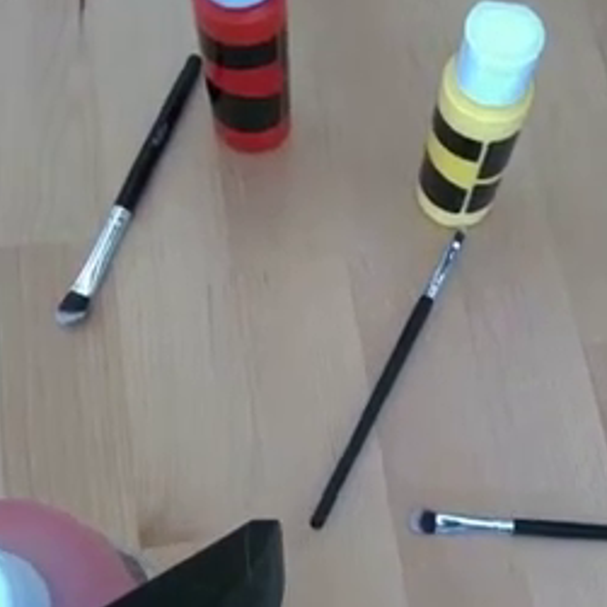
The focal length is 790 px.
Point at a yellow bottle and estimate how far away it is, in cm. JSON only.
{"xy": [484, 85], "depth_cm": 26.3}
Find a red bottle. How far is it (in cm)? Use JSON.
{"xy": [255, 51], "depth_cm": 28.6}
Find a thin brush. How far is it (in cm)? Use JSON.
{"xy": [431, 523], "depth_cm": 30.3}
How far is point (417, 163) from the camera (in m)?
0.351
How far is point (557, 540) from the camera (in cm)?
31.0
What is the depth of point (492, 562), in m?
0.304
